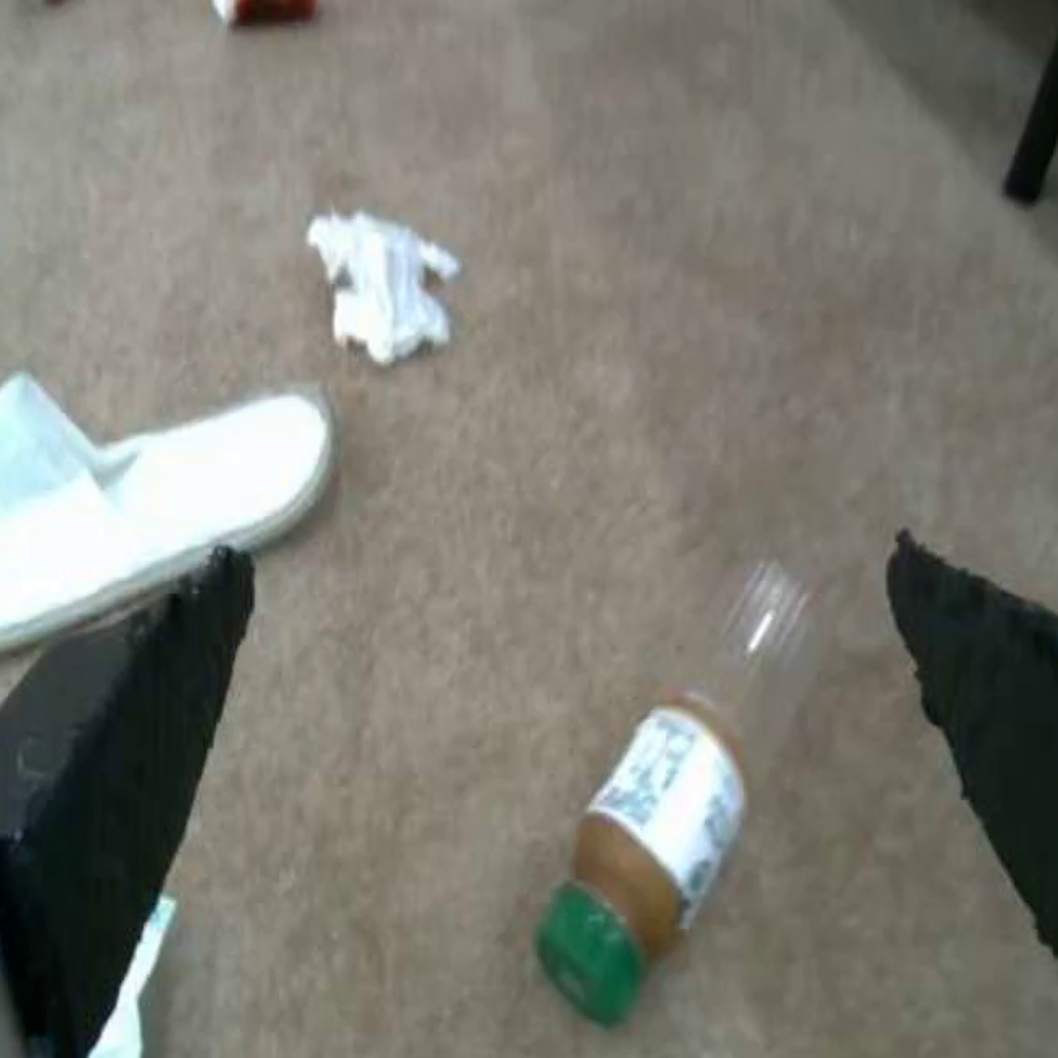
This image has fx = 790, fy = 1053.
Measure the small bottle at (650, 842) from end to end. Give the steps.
Real span ≈ 21.5 cm
Endpoints: (570, 998), (789, 576)
Apparent span = √((789 - 570)² + (998 - 576)²) = 475 px
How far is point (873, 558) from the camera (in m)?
0.431
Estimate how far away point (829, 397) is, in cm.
49.8
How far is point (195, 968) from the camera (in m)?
0.328
